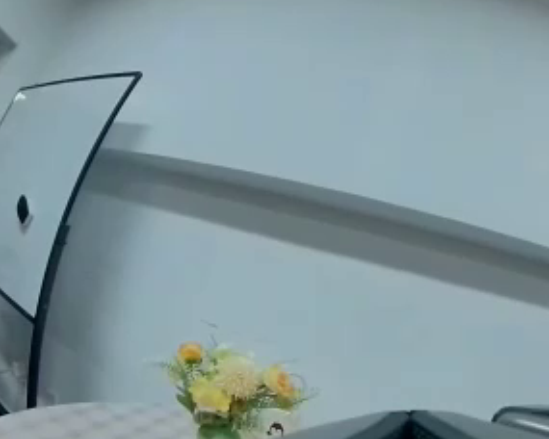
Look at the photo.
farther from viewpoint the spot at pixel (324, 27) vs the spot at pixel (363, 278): the spot at pixel (324, 27)
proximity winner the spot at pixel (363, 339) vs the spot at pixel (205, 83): the spot at pixel (363, 339)
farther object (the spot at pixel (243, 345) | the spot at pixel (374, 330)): the spot at pixel (243, 345)
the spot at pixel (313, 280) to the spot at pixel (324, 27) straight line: 100 cm
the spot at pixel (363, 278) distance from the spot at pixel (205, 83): 98 cm
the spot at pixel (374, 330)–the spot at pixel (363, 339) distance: 5 cm
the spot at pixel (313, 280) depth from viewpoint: 92 cm
